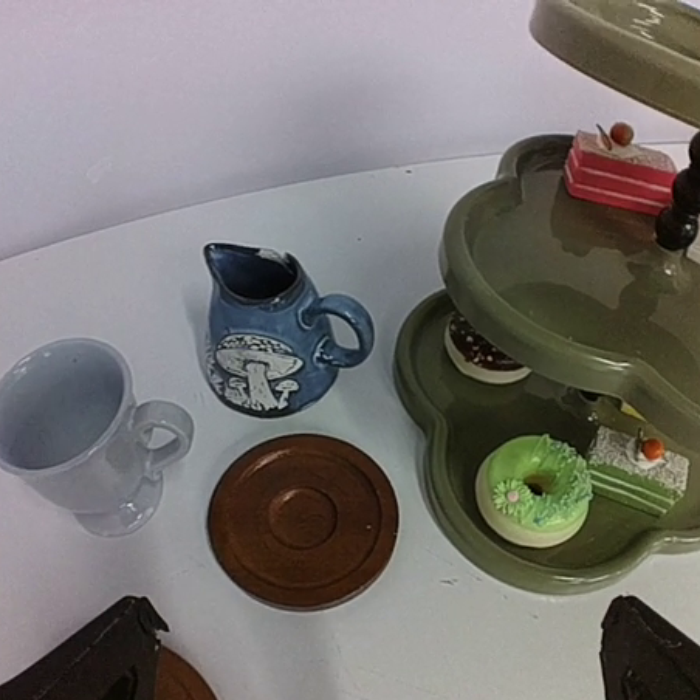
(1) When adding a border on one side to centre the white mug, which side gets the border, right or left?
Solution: left
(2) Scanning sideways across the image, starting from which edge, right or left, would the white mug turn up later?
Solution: right
